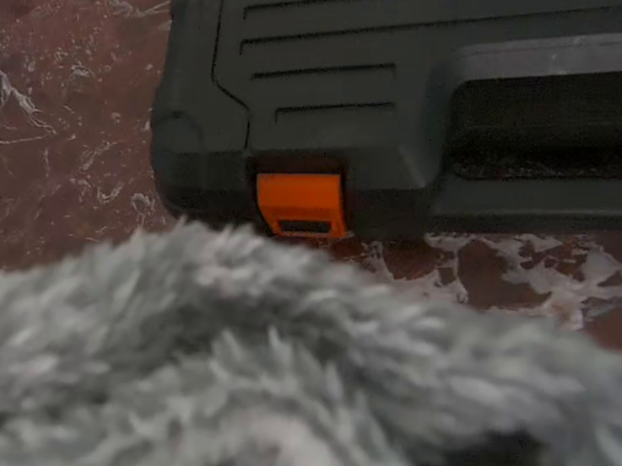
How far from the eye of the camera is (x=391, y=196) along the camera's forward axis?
0.243m

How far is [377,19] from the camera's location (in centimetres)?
25.6

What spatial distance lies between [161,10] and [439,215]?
238mm

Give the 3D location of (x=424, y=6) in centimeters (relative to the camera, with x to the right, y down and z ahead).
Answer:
(4.4, -8.8, 25.6)

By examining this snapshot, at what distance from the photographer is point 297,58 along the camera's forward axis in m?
0.254

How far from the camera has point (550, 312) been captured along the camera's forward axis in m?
0.286

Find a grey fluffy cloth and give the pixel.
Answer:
(188, 451)

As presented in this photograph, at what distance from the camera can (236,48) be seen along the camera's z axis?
26.1 cm

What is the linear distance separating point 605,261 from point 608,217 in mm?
49

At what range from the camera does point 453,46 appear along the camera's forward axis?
0.807 feet

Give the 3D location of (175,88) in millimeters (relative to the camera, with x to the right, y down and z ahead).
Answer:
(-65, -63, 259)

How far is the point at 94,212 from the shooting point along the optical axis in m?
0.334

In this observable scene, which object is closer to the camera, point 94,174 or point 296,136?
point 296,136

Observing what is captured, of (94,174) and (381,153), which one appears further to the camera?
(94,174)

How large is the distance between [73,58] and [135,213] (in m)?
0.127

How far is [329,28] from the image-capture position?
0.844 ft

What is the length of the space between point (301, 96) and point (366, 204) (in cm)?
5.1

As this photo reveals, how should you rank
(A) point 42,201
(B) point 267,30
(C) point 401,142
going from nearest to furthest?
(C) point 401,142
(B) point 267,30
(A) point 42,201
